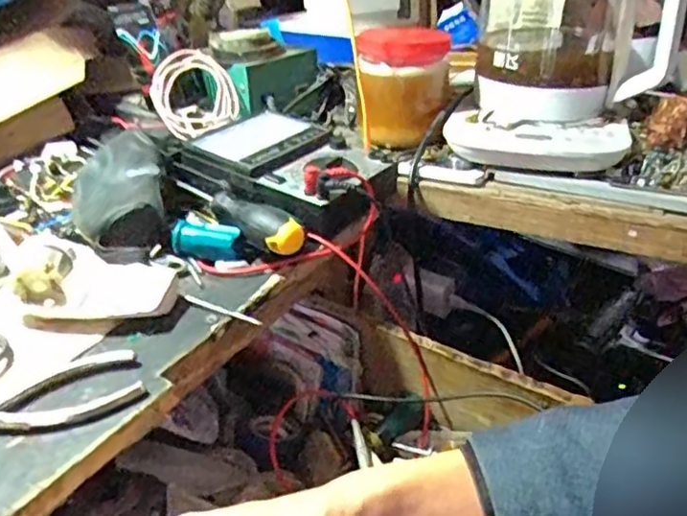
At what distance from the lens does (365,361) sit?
562mm

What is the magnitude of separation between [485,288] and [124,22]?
55.3 centimetres

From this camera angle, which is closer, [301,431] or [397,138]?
[301,431]

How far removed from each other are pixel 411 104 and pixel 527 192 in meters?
0.150

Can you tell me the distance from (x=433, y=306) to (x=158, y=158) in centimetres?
30.2

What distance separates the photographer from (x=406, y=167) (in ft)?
1.988

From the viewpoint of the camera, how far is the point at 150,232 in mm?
482

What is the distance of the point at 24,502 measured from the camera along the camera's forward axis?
322 millimetres

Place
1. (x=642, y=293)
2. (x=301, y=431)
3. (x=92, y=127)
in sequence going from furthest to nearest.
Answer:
(x=642, y=293) > (x=92, y=127) > (x=301, y=431)

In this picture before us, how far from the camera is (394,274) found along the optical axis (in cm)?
65.2

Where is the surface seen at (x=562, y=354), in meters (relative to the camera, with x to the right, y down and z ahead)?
(0.296, 0.130, 0.849)

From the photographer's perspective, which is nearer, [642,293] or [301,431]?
[301,431]

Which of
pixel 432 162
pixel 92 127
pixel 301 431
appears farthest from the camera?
pixel 92 127

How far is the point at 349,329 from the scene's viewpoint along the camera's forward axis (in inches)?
21.97

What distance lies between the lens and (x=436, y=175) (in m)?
0.594

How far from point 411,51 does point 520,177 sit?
158 millimetres

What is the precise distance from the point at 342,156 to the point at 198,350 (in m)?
0.232

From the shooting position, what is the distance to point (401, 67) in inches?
23.70

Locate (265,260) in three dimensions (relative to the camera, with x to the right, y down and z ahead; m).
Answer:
(-0.059, 0.002, 0.491)

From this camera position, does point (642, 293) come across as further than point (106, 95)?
Yes

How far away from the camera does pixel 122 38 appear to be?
68.2 centimetres

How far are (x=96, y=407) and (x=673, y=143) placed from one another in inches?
19.70

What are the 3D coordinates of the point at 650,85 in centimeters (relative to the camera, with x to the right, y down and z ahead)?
(29.5, -16.6, 60.1)
